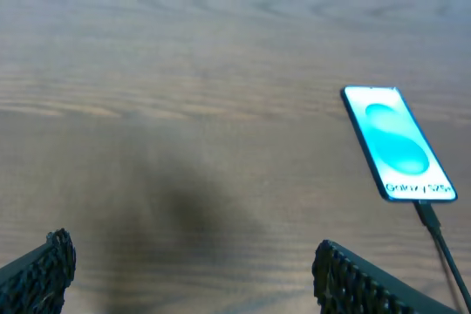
- the phone near (411, 178) left or right of hand: right
- remaining TCP advance to the phone near (411, 178): 17.7 centimetres
